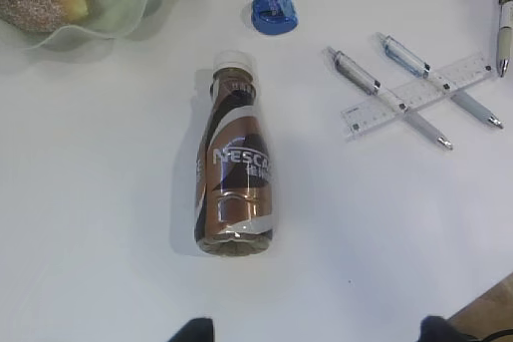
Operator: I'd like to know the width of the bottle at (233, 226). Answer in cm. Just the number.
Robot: 5.1
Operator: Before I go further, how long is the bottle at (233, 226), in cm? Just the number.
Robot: 16.7
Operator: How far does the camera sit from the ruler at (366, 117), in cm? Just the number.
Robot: 43.8
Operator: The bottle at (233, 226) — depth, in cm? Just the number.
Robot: 34.4
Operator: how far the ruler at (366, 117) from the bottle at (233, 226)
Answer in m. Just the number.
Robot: 0.171
